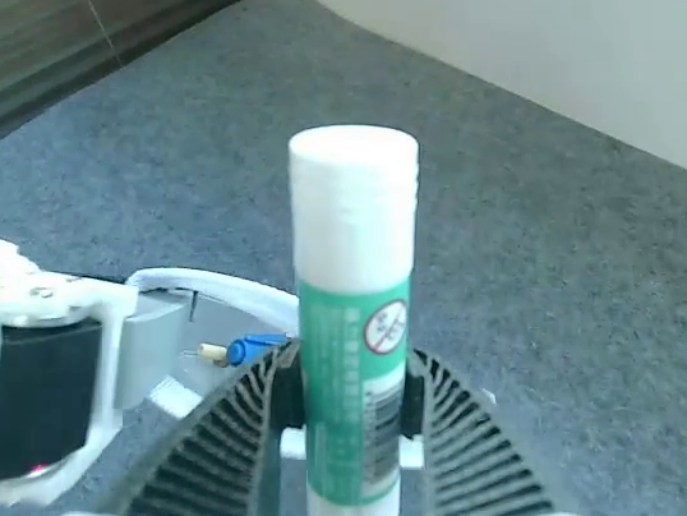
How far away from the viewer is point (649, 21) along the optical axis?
38.9 centimetres

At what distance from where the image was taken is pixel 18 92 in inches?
24.28

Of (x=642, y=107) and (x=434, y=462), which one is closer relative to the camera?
(x=434, y=462)

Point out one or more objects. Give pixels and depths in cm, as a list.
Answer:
- white cap (353,169): 9.4 cm
- pale wall (622,41): 41.4 cm

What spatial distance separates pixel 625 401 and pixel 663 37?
253 millimetres

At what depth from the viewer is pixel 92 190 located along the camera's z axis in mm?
531

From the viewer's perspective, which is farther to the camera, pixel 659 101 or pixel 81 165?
pixel 81 165

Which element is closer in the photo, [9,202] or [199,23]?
[9,202]

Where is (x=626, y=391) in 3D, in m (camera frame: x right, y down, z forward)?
(0.178, 0.084, 0.354)

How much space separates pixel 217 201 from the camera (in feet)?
1.648

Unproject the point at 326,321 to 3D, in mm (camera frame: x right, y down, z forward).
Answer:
(-3, 12, 109)

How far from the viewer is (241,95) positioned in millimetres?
586

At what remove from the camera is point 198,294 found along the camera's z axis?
216mm

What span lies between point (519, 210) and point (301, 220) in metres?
0.377

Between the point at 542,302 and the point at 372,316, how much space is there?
0.322 m

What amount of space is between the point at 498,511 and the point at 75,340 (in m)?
0.116

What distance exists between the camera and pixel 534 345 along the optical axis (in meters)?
0.381

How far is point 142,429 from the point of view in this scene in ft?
1.268
